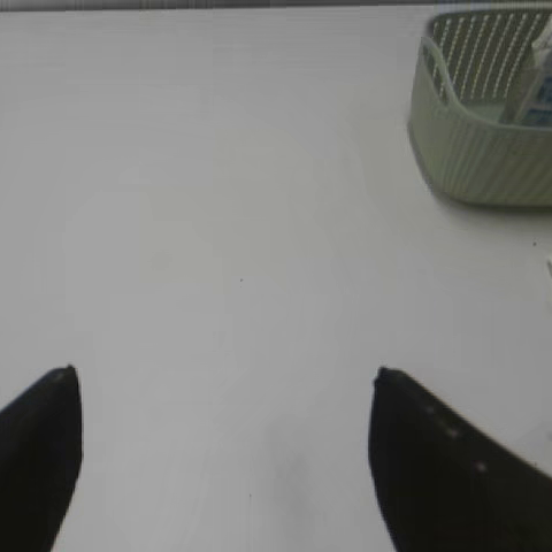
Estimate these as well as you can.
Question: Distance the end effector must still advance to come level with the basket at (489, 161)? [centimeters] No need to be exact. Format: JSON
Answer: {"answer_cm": 33}

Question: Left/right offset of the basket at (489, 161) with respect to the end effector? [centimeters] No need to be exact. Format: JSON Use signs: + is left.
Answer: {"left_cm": -20}

